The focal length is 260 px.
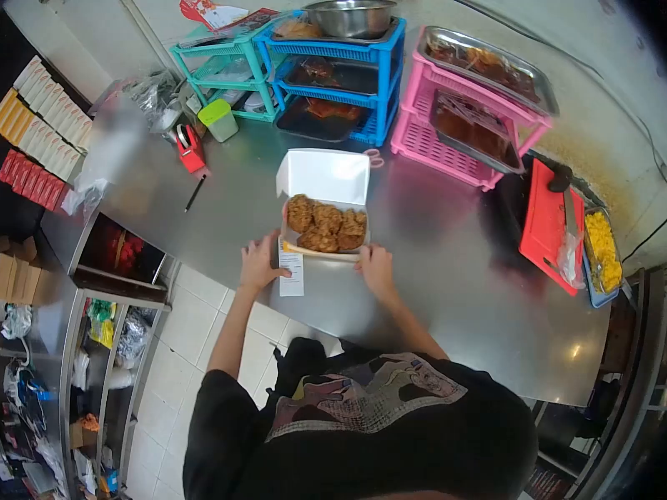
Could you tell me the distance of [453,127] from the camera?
1.455ft

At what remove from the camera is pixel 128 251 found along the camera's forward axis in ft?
3.588

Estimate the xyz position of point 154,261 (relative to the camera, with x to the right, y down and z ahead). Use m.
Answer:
(-1.201, 0.079, 1.428)

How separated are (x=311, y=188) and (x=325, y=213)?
6.9 centimetres

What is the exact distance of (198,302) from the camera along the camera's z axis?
138.4cm

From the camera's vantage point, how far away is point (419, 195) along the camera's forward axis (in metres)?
0.680

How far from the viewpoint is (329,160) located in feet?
1.728

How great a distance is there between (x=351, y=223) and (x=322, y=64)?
46.7 cm

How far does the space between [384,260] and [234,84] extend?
0.628m

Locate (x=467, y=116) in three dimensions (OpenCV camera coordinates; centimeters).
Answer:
(30.0, -29.0, 45.5)

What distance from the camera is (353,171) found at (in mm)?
525

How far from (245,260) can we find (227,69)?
2.058 ft

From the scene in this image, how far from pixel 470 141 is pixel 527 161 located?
0.363 meters

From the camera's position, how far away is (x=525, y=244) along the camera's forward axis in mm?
489

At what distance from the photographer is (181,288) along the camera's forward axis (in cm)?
137.1

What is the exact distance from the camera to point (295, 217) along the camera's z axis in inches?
22.34

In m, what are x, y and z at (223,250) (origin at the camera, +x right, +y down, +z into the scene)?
(-0.491, 0.001, 1.080)

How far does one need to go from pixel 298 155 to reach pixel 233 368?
444mm
